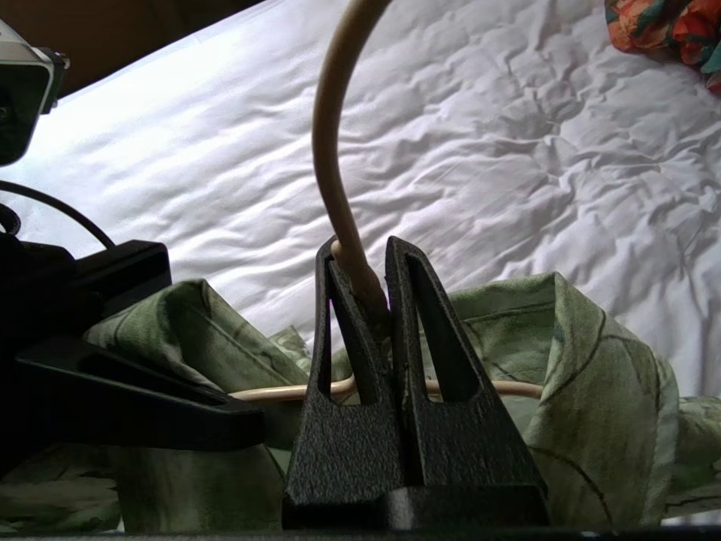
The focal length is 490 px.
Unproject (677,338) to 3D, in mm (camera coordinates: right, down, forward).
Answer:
(350, 75, 547)

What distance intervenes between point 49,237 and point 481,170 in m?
0.577

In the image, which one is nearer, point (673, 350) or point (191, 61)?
point (673, 350)

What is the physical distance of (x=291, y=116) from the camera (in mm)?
691

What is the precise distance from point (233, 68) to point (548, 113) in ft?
1.535

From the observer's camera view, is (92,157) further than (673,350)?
Yes

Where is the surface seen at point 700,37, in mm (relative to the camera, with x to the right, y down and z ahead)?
(452, -311, 659)

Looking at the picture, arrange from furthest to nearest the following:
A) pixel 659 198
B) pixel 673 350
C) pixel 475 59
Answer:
pixel 475 59 > pixel 659 198 > pixel 673 350

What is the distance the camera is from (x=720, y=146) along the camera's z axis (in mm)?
654

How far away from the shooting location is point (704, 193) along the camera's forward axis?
62.7 centimetres

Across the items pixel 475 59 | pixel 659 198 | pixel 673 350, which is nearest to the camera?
pixel 673 350

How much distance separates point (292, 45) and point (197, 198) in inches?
11.76

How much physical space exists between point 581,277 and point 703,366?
6.01 inches

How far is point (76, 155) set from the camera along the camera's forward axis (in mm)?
676

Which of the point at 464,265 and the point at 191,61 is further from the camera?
the point at 191,61

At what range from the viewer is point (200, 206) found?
63.4 cm

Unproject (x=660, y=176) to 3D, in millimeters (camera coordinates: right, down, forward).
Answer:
(387, -121, 638)

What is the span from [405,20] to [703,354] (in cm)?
60.9

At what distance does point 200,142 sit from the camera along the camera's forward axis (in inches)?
26.68

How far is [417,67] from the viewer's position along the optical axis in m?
0.718

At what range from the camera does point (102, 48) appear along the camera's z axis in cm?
129.0

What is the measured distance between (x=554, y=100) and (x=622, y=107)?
0.303 feet

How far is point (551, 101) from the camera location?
0.691m
